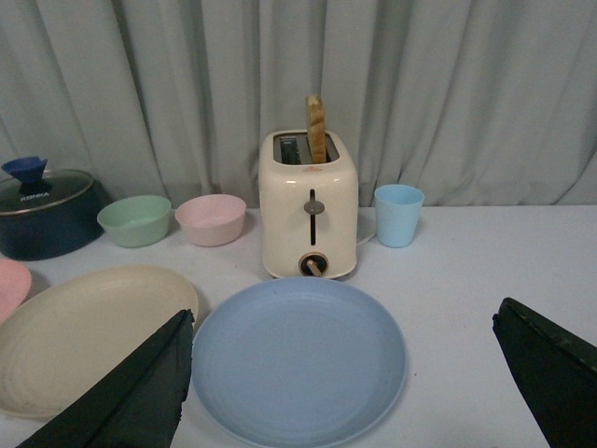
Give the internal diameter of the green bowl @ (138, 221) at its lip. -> ~10.9 cm.
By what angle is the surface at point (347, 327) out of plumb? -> ~86 degrees.
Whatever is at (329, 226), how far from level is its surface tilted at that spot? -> ~89 degrees.
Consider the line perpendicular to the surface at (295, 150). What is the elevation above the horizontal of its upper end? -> ~89 degrees.
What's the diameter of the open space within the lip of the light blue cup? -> ~7.0 cm.
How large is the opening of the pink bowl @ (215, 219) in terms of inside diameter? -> ~10.5 cm.
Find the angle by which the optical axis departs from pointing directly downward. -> ~60 degrees.
